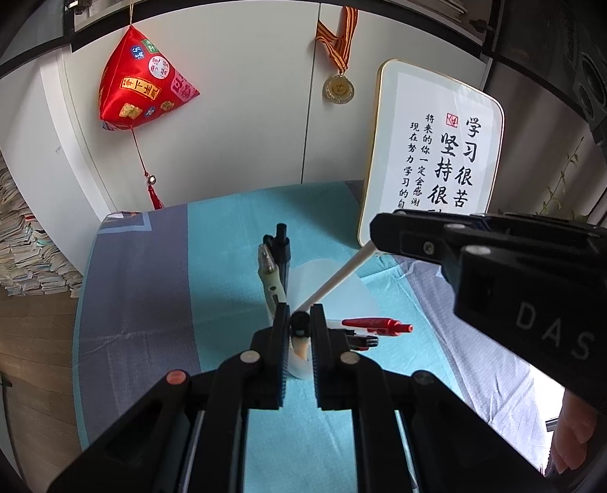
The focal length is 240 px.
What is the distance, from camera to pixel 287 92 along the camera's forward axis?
0.421 m

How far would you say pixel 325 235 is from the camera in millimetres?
313

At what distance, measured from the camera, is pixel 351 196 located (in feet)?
1.212

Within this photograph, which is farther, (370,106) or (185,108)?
(370,106)

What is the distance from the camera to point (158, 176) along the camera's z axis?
1.563ft

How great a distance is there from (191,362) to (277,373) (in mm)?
176

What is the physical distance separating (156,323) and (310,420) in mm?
186

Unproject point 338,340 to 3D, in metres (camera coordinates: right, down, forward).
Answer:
(0.014, 0.038, 0.091)

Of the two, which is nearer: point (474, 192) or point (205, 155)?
point (474, 192)

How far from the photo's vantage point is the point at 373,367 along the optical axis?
7.1cm

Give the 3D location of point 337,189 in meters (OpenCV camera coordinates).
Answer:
(0.055, -0.092, 0.376)

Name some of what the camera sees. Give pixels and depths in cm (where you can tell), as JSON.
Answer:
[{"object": "smooth red-capped pen", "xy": [375, 326], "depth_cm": 13.0}, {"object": "round black-capped pen", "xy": [300, 327], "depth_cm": 11.3}, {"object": "translucent plastic cup", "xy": [349, 298]}]

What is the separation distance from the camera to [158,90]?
0.268 meters

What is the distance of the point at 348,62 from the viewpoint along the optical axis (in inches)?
14.92

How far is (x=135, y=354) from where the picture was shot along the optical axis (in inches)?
7.44

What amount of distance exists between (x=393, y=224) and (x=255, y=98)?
17.68 inches

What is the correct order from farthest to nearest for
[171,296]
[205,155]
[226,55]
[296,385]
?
[205,155]
[226,55]
[171,296]
[296,385]

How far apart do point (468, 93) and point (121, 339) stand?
504mm
